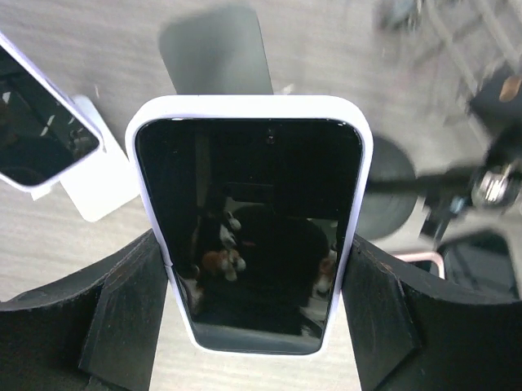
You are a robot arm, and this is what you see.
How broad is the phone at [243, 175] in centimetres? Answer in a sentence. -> Edge to edge, the phone at [243, 175] spans 7.5cm.
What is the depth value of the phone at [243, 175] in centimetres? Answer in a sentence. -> By my estimate, the phone at [243, 175] is 10.5cm from the camera.
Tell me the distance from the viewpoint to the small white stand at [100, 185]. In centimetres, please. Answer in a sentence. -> Measured from the camera, the small white stand at [100, 185] is 31.0cm away.
